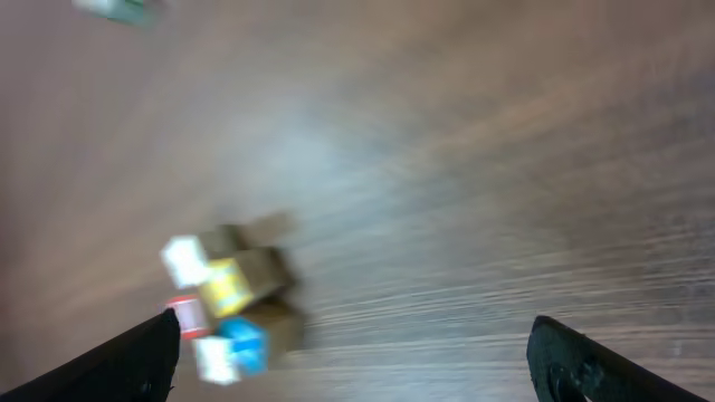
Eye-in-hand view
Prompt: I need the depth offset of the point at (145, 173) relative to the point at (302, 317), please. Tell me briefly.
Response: Around 0.080 m deeper.

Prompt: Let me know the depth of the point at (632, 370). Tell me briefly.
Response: 0.065 m, roughly.

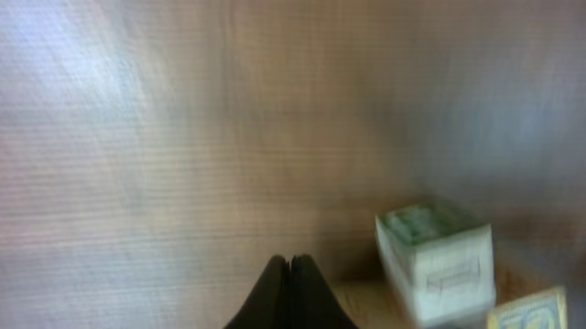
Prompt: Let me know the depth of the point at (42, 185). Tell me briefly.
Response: 0.110 m, roughly.

